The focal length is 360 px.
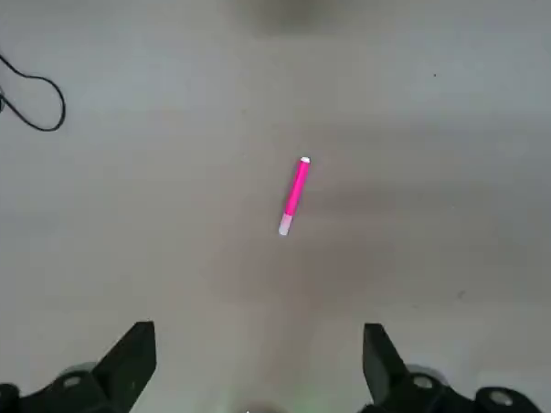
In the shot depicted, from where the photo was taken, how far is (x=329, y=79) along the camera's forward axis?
536 mm

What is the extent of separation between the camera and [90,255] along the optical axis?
0.591m

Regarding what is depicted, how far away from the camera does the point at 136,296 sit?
0.615m

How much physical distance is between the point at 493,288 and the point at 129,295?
664 mm

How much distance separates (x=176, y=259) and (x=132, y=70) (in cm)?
30.1

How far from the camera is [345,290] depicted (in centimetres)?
63.3

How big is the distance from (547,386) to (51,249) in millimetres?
996

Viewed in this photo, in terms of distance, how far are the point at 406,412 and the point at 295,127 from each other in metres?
0.500

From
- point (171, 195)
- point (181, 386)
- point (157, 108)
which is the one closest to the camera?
point (157, 108)

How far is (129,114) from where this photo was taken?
53.5 cm

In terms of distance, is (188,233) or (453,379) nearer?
(188,233)

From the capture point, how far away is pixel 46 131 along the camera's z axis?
53.4 centimetres

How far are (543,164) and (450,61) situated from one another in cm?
24.6

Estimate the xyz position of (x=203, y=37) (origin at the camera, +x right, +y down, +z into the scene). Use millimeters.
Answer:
(-103, -242, 511)

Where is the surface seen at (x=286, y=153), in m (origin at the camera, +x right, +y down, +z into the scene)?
(0.017, -0.083, 0.562)

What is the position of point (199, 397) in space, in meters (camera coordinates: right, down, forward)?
(-0.148, 0.373, 0.681)

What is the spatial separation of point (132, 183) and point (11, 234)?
0.218m

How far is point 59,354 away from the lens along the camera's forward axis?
0.638 meters

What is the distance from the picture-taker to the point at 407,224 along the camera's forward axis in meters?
0.605

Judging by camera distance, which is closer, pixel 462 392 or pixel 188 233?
pixel 188 233

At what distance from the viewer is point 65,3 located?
1.613 feet

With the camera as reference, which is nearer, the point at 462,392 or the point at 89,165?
the point at 89,165

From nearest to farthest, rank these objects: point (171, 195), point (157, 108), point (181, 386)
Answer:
1. point (157, 108)
2. point (171, 195)
3. point (181, 386)
